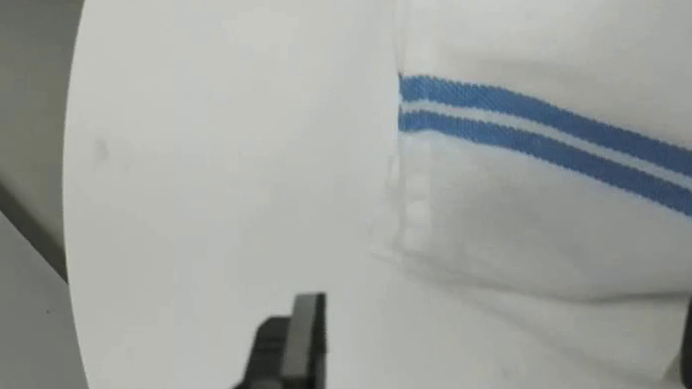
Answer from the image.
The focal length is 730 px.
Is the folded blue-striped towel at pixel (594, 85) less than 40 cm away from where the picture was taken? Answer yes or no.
Yes
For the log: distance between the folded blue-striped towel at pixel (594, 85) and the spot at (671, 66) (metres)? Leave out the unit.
0.025
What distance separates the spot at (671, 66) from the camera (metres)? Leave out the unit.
0.223
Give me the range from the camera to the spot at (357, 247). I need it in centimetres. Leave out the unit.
40.1
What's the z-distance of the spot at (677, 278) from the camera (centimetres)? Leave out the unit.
24.7
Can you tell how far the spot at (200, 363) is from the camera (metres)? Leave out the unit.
0.514
